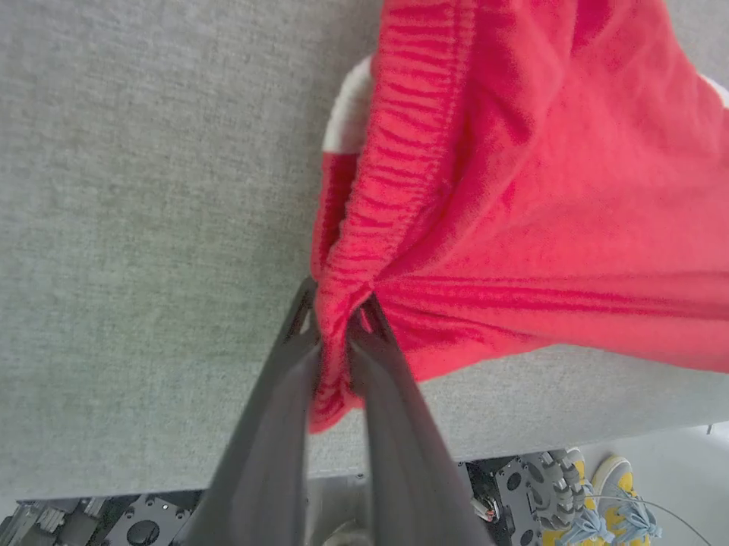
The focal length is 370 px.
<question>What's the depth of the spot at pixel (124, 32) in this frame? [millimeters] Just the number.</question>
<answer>77</answer>
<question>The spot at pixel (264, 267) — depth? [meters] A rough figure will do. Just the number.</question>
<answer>0.11</answer>
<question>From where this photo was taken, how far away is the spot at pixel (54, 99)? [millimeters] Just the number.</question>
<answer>75</answer>
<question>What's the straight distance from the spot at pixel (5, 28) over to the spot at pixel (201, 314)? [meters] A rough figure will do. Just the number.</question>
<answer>0.08</answer>
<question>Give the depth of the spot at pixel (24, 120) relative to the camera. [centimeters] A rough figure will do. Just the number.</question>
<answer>7</answer>
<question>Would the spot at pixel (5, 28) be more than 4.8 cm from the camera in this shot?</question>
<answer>Yes</answer>
